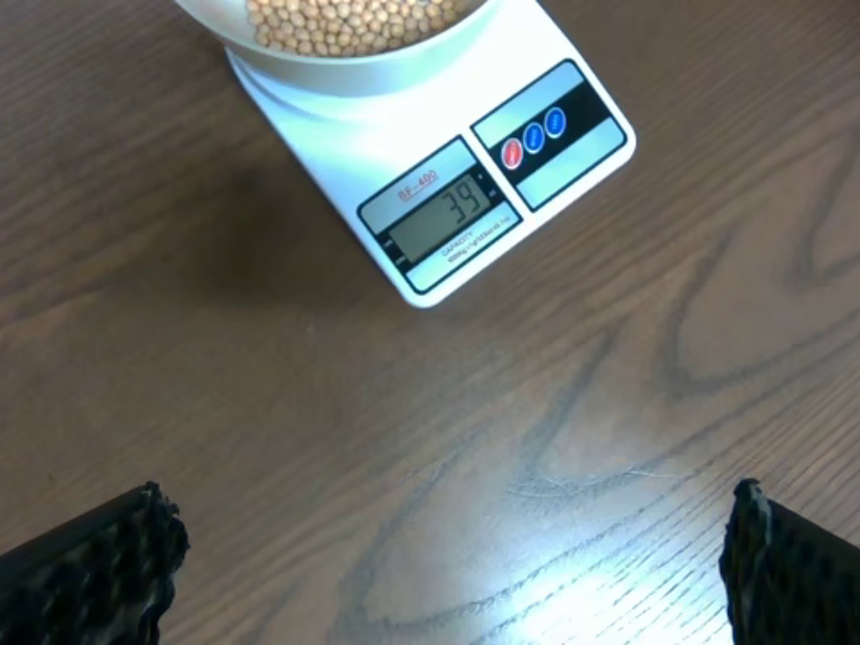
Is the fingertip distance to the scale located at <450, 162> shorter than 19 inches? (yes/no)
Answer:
Yes
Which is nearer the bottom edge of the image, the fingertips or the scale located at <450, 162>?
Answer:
The fingertips
